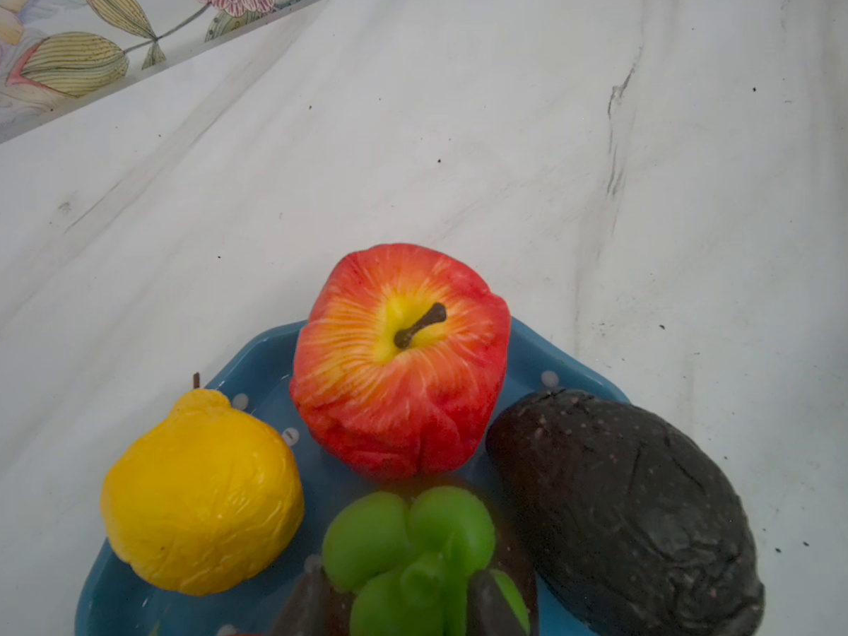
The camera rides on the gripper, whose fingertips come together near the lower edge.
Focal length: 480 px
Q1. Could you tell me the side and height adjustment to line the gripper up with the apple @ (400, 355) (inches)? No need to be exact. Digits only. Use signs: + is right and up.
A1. (+0, +1)

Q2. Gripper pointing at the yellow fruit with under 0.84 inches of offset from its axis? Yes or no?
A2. No

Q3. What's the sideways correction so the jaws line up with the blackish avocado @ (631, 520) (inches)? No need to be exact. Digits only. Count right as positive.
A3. +2

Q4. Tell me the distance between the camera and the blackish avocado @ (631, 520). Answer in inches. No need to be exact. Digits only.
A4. 5

